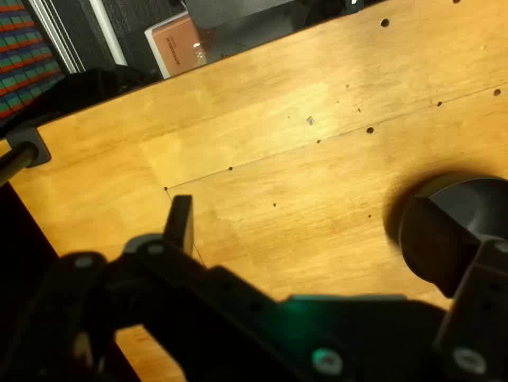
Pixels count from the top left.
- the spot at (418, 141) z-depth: 0.538 m
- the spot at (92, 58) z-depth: 1.231 m
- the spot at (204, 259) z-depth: 0.614 m
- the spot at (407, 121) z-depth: 0.527 m
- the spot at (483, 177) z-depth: 0.532 m
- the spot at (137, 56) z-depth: 1.239 m
